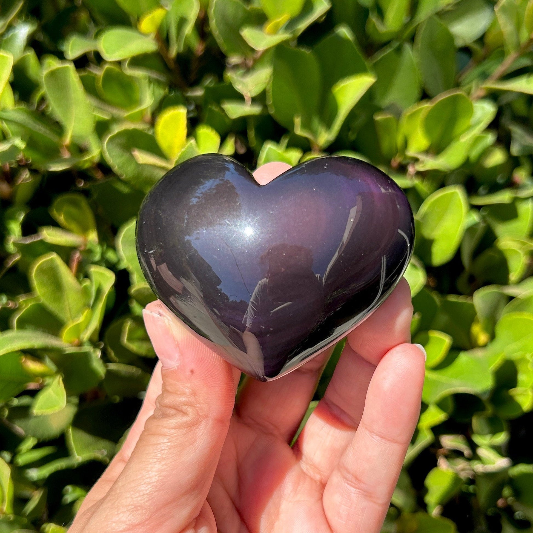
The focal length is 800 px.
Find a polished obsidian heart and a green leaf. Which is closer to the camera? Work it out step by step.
Polished obsidian heart: at (273, 254), depth ≈ 23.0 cm
Green leaf: at (294, 86), depth ≈ 28.0 cm
Comparison: 23.0 < 28.0
Closer: polished obsidian heart
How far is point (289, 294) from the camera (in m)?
0.233
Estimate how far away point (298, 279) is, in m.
0.232
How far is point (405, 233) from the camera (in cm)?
24.1
